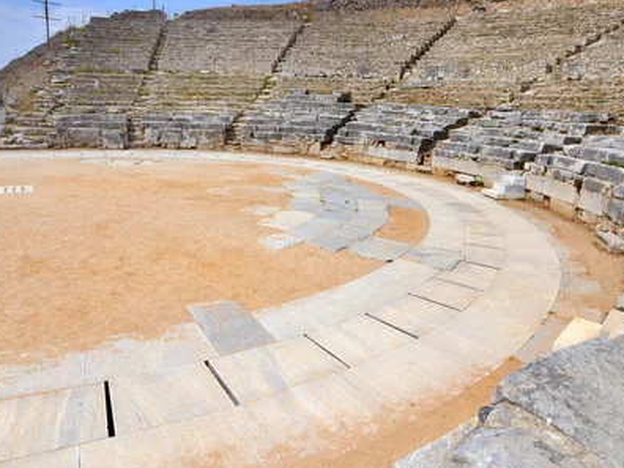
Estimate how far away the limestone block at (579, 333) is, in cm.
331.1
